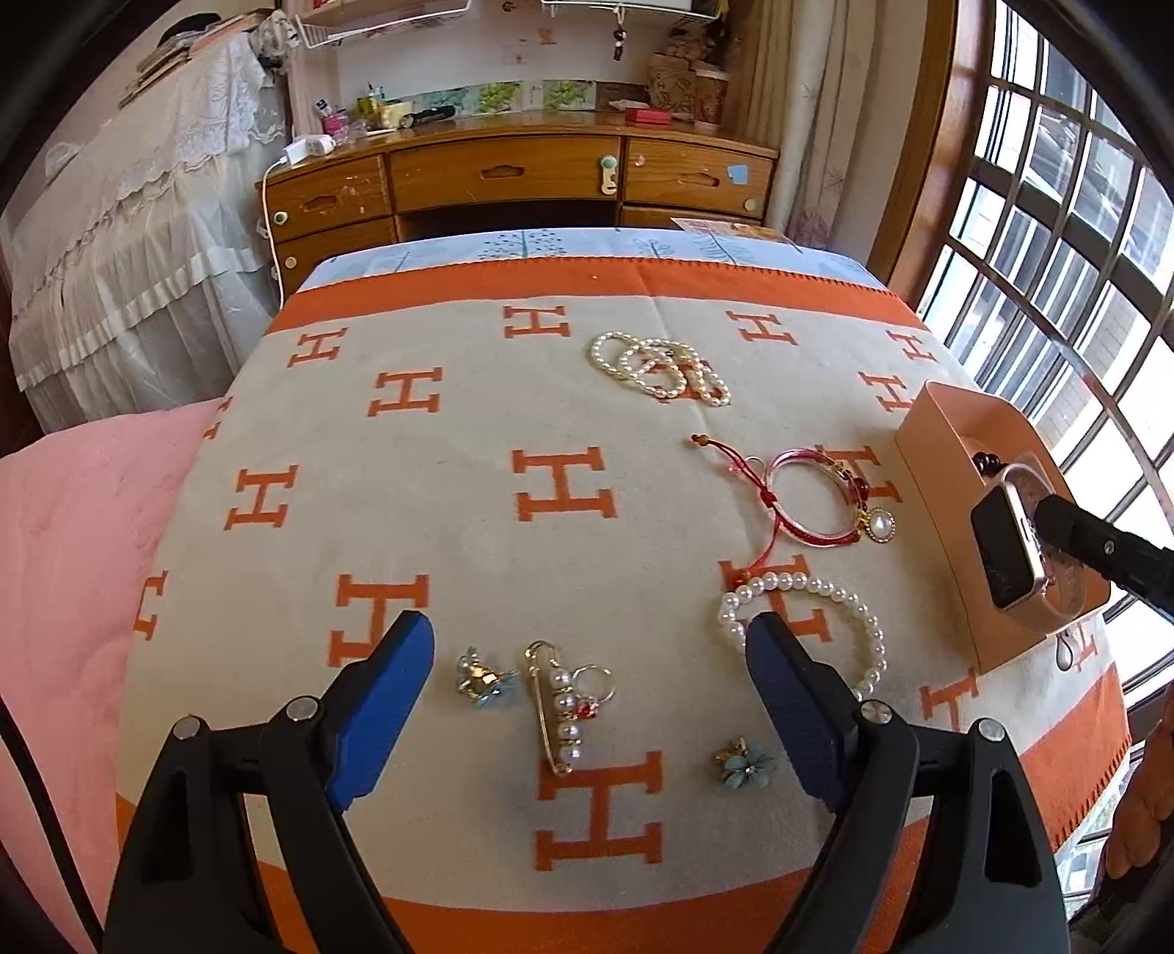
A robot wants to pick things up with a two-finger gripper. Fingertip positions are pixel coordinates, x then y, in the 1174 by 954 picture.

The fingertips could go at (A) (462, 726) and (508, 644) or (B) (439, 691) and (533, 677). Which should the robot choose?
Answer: A

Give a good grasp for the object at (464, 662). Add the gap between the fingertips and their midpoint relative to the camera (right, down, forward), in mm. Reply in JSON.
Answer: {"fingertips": [[451, 719], [502, 641]], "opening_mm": 37, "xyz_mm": [-41, 69, 159]}

